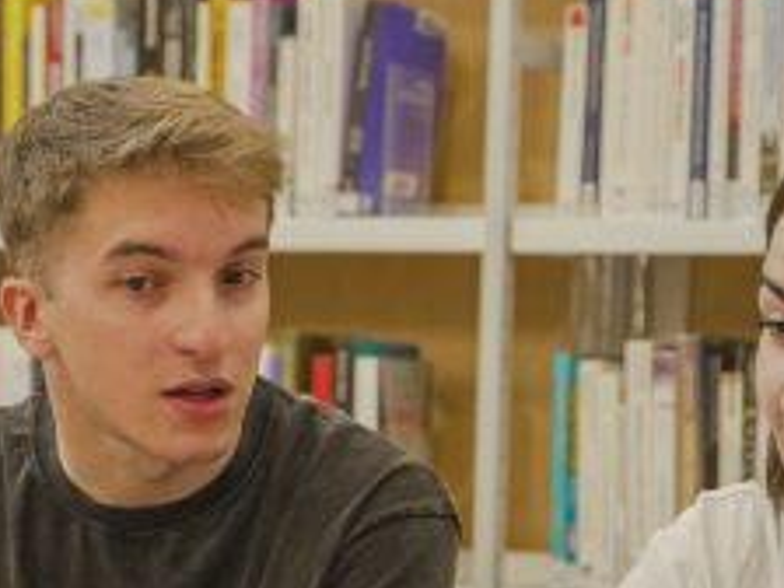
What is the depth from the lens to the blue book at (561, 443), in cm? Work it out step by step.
Edges: (564, 349), (560, 560)
Real span across the view: about 24.1 cm
Apparent span = sqrt((564 - 560)^2 + (560 - 349)^2) = 211 px
Focal length: about 3000 px
Distance from the camera = focal length * real span / apparent span = 3000 * 24.1 / 211 = 342.7 cm
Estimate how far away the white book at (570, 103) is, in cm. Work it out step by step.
Edges: (573, 3), (572, 207)
Real span across the view: about 23.3 cm
Apparent span = sqrt((573 - 572)^2 + (207 - 3)^2) = 204 px
Distance from the camera = focal length * real span / apparent span = 3000 * 23.3 / 204 = 342.6 cm
